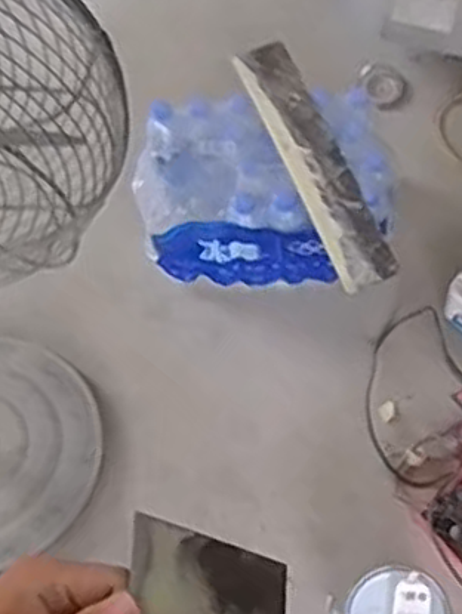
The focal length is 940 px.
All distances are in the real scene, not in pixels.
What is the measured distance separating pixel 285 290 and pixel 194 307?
0.499 feet

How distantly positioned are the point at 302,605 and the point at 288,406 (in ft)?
1.059

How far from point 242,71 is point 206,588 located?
118.9cm

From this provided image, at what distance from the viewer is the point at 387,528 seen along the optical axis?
1.386 meters

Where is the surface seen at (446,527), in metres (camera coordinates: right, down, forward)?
(0.325, 0.332, 1.371)

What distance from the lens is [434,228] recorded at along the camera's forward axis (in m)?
1.609

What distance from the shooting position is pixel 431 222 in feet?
5.296

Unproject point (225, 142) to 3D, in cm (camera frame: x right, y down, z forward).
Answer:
(-0.5, -24.5, 147.4)

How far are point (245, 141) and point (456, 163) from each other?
0.414m

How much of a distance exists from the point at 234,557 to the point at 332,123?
1110 mm

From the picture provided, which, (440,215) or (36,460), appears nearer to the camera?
(36,460)

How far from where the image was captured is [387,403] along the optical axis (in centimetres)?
148.0

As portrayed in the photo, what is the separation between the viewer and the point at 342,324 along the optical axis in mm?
1545

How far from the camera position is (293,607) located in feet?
4.461

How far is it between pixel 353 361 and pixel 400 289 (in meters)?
0.145

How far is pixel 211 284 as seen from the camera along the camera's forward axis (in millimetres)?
1591

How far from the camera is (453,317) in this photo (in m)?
1.507

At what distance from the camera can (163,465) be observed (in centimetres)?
148.8

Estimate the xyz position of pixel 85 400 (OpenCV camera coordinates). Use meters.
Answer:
(-0.228, 0.149, 1.498)
